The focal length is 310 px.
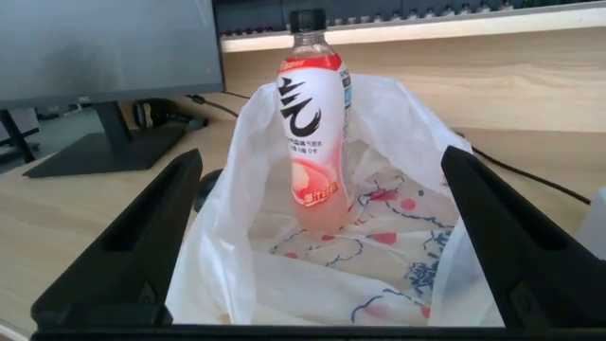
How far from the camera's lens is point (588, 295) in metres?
0.06

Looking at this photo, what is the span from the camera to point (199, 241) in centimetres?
25.1

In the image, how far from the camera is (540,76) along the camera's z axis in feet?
1.48

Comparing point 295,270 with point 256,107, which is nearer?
point 295,270

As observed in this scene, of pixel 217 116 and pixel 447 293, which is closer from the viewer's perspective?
pixel 447 293

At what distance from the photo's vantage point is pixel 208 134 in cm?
62.4

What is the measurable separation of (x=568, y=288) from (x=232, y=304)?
0.19 metres

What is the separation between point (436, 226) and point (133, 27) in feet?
1.73

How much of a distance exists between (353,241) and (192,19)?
0.41 metres

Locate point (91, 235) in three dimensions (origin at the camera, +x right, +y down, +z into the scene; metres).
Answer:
(-0.257, 0.080, 0.379)

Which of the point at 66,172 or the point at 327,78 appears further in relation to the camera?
the point at 66,172

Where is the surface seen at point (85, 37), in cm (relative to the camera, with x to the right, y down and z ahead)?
(-35.4, -21.6, 50.8)

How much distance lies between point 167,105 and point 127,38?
20.0cm

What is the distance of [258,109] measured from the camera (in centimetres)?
35.4

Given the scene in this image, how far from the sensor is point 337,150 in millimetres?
282

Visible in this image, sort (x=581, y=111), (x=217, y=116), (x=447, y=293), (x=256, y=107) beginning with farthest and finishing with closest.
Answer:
1. (x=217, y=116)
2. (x=581, y=111)
3. (x=256, y=107)
4. (x=447, y=293)

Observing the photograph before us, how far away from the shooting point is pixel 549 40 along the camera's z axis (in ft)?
1.40

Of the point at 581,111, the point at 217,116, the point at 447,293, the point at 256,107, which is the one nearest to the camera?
the point at 447,293

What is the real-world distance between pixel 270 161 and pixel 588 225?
304mm

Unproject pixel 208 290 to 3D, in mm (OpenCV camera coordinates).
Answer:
(-68, 87, 226)

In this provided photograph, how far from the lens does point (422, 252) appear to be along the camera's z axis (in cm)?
28.4

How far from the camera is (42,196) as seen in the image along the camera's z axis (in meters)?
0.48
